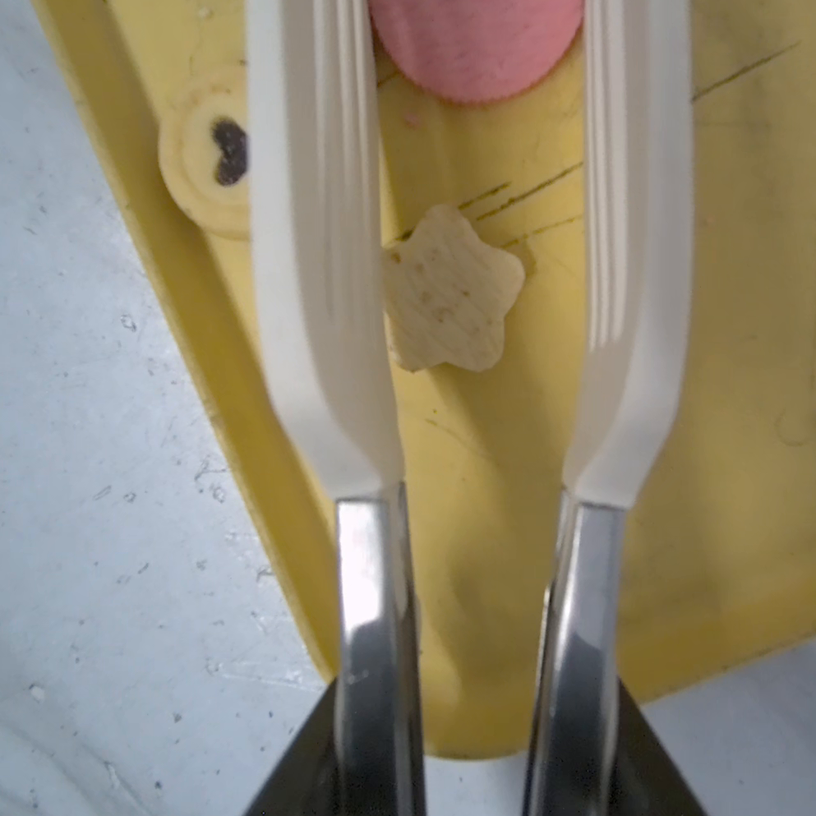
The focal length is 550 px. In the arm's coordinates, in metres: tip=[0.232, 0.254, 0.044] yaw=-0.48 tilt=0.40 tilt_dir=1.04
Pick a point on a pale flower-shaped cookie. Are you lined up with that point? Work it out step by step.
Pale flower-shaped cookie: pixel (449, 279)
Spot straight below the gripper: (475, 622)
Error right in the picture ~ -0.006 m
Error up in the picture ~ 0.069 m
Picture right, in the arm's axes = (cos(yaw), sin(yaw)) = (cos(-0.48), sin(-0.48)) = (0.887, -0.462)
Picture up, in the arm's axes = (-sin(yaw), cos(yaw)) = (0.462, 0.887)
Move = error right * picture right + error up * picture up = -0.006 * (0.887, -0.462) + 0.069 * (0.462, 0.887) = (0.027, 0.064) m
Target = tip + move = (0.232, 0.254) + (0.027, 0.064) = (0.259, 0.318) m
Distance to move = sqrt(0.027**2 + 0.064**2) = 0.069 m
Lined up (within 0.02 m)? 0.069 >= 0.02, so no
